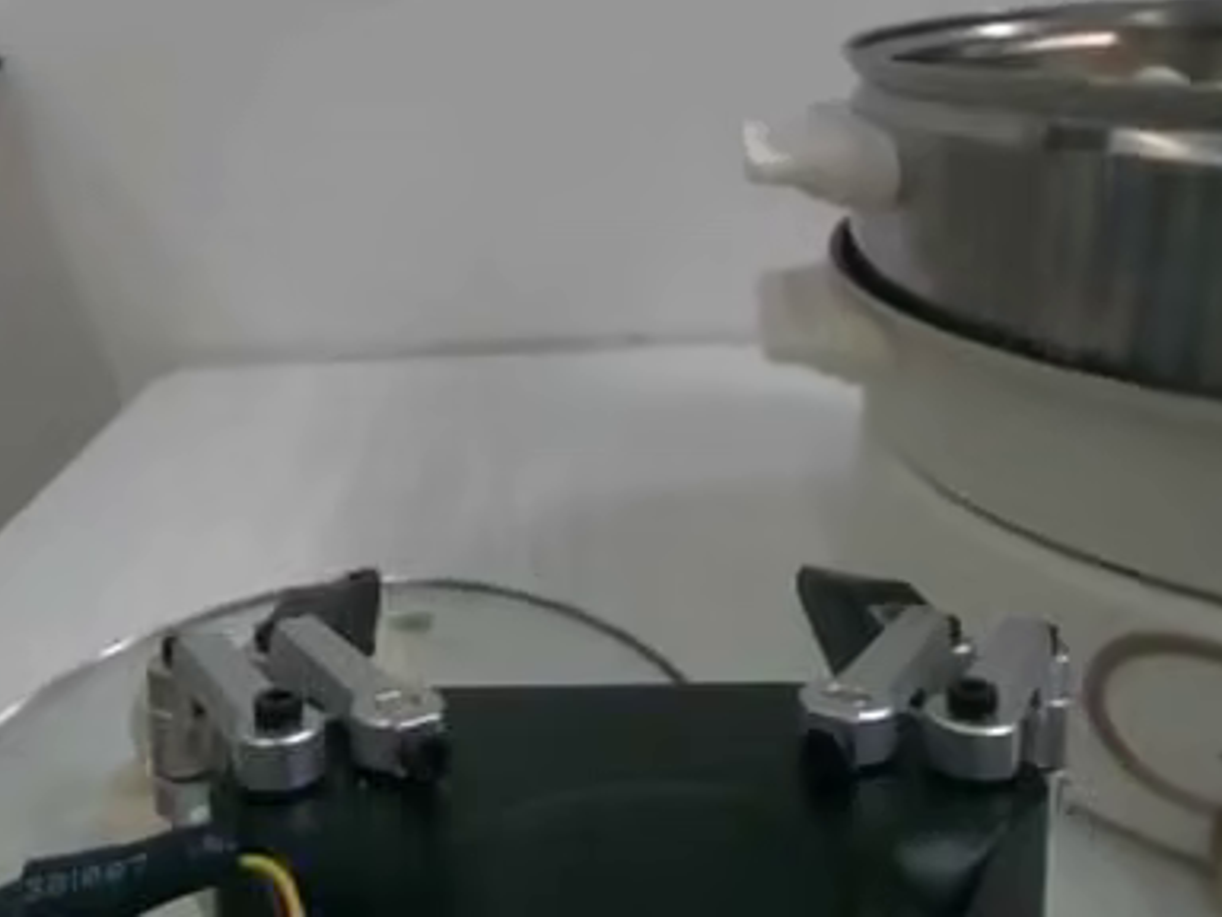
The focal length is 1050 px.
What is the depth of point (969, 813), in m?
0.14
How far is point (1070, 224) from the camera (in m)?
0.26
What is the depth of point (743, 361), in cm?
69.6
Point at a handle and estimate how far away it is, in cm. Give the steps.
Pixel: (822, 154)
Endpoints: (743, 156), (895, 156)
Size in the image = 895 - 743 = 152 px
True size ≈ 4.7 cm
Depth = focal length * true size / size in the image = 1050 * 4.7 / 152 = 32.5 cm
